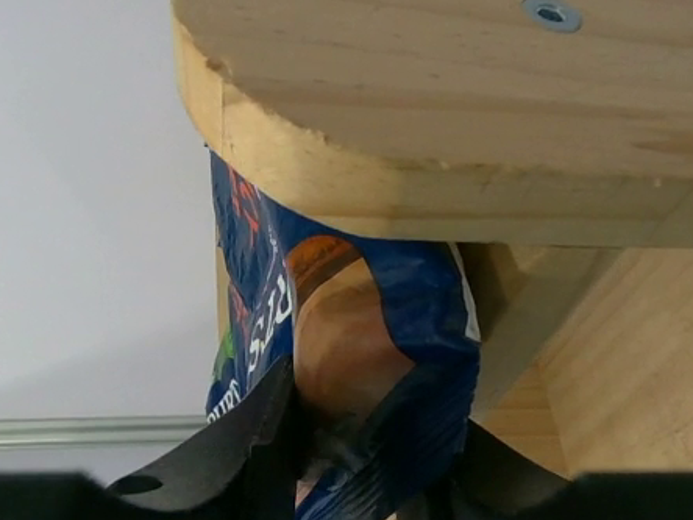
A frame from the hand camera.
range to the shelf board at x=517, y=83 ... 0.085 m
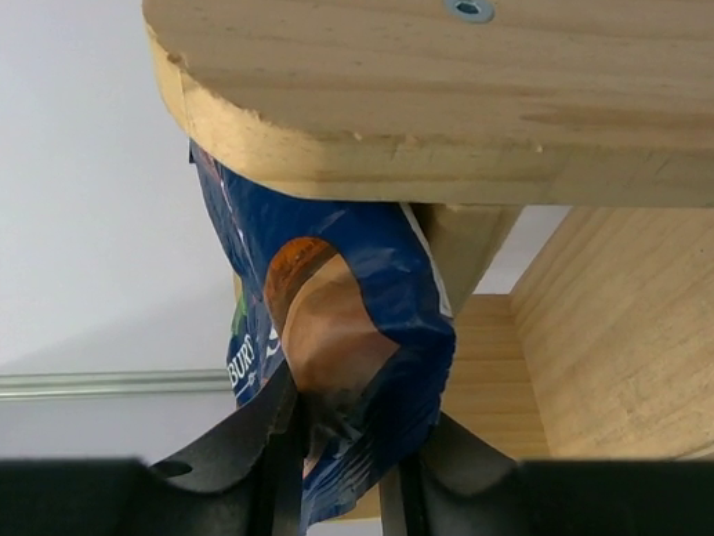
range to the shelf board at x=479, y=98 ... 0.089 m
